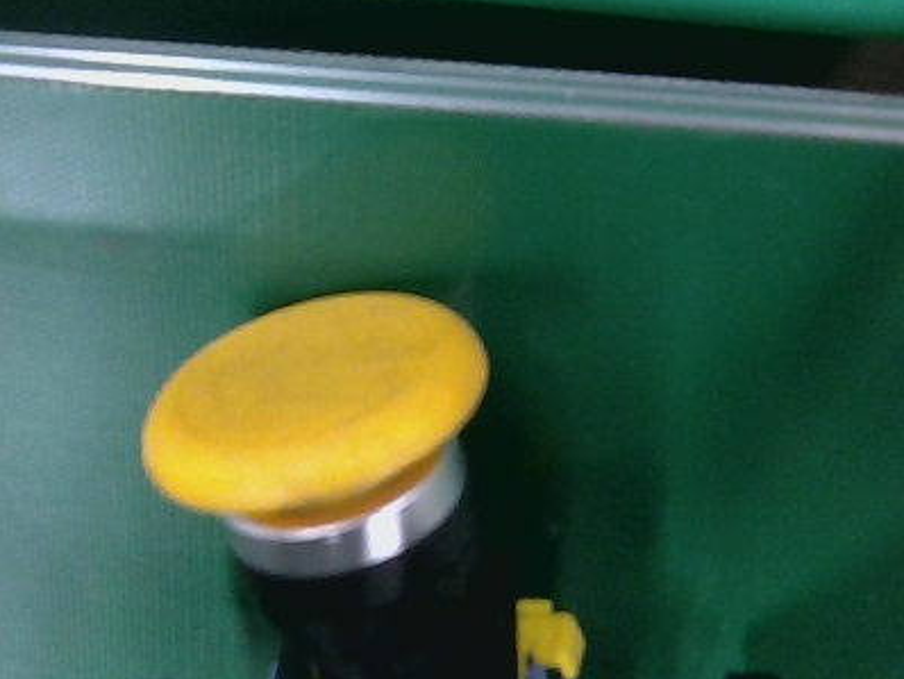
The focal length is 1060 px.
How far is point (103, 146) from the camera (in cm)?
13.0
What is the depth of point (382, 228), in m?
0.129
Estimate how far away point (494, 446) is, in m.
0.139
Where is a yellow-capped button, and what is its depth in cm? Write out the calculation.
Pixel: (332, 398)
Edges: (143, 450), (486, 371)
Span in pixels = sqrt((486 - 143)**2 + (450 - 371)**2) = 352 px
Actual span ~ 4.1 cm
Depth = focal length * actual span / span in pixels = 1060 * 4.1 / 352 = 12.3 cm
